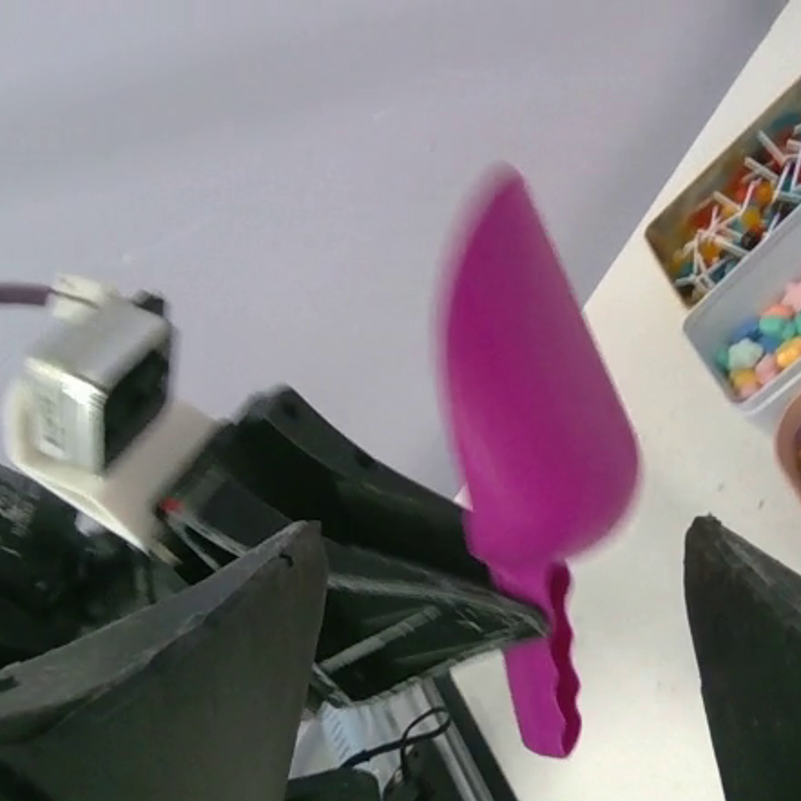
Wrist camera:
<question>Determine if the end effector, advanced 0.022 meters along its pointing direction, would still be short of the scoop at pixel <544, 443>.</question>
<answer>yep</answer>
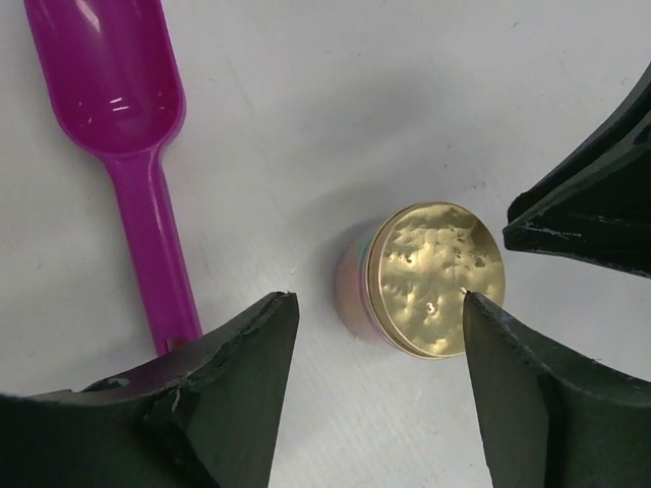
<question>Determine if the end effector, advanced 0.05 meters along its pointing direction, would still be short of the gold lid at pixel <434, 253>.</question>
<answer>yep</answer>
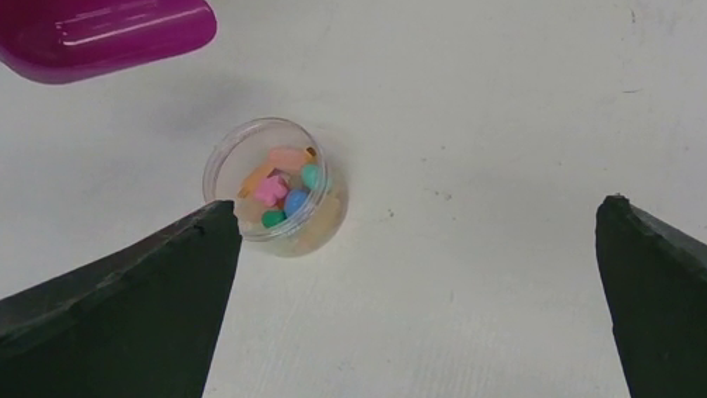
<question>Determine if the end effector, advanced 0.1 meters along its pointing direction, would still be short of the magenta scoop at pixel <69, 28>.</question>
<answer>yep</answer>
